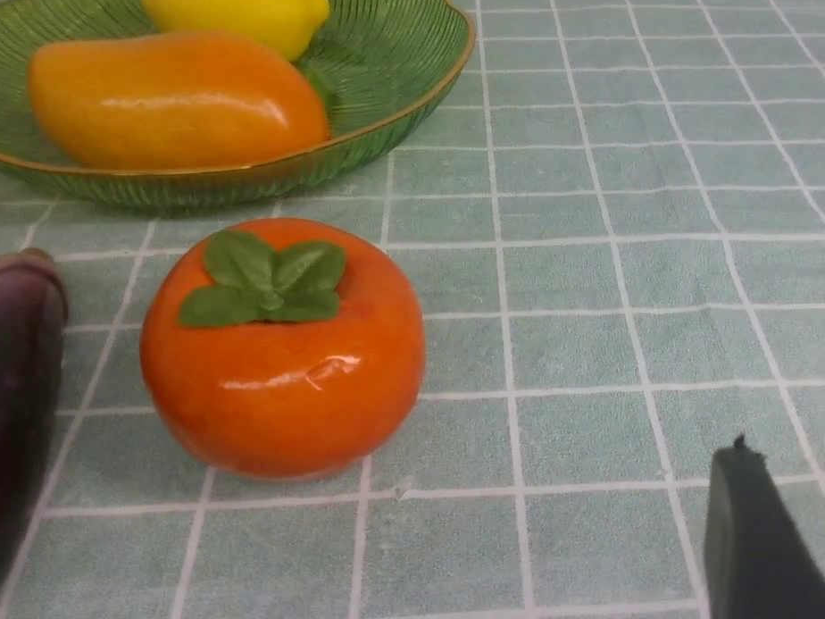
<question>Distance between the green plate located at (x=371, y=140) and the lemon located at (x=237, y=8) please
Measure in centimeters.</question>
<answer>13.1 cm</answer>
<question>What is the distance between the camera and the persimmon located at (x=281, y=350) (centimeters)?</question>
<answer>21.9 cm from the camera.</answer>
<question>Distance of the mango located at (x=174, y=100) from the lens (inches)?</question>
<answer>The camera is 12.8 in from the mango located at (x=174, y=100).</answer>
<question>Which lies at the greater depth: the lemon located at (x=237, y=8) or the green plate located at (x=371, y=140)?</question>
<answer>That would be the lemon.</answer>
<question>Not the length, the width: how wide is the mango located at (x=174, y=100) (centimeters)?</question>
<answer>5.8 cm or so.</answer>
